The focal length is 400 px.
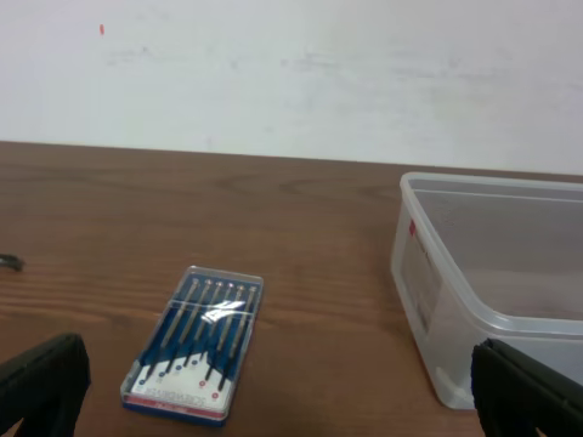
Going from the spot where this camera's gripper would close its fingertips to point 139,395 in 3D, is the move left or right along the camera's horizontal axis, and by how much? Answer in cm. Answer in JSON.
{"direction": "left", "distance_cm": 9.8}

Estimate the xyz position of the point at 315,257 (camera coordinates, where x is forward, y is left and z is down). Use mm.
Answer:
(406, -24, 40)

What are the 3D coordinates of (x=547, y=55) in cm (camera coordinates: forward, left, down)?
(54.6, -35.1, -22.5)

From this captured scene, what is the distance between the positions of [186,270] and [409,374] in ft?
0.699

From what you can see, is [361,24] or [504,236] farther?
[361,24]

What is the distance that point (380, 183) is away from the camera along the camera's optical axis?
22.15 inches

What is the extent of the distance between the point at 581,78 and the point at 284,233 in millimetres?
489

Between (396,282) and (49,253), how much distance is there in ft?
1.092

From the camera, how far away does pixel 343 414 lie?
0.861 feet

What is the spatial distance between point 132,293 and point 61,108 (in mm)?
367

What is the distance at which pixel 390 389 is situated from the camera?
28.3 cm

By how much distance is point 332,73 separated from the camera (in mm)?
544

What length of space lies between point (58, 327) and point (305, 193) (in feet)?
1.044

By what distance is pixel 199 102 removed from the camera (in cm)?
55.8

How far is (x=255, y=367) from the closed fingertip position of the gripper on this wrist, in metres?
0.208

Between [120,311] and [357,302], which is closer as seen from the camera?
[120,311]

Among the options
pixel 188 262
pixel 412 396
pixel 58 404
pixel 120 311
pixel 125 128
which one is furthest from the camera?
pixel 125 128

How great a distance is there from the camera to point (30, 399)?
0.243 feet

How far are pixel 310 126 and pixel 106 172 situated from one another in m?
0.292

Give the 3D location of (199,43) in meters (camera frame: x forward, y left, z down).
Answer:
(0.517, 0.122, -0.232)

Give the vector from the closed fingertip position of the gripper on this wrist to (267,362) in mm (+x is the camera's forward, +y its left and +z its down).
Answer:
(196, 14, 73)

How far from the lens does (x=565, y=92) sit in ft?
1.889

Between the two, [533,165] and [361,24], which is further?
[533,165]

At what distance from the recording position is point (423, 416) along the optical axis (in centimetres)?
26.7

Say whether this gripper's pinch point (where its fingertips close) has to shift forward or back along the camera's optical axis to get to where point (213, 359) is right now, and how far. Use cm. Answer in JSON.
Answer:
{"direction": "forward", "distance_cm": 18.8}

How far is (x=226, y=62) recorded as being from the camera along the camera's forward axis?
0.531 m

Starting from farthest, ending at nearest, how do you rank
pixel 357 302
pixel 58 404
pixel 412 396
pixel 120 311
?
pixel 357 302 > pixel 120 311 > pixel 412 396 > pixel 58 404
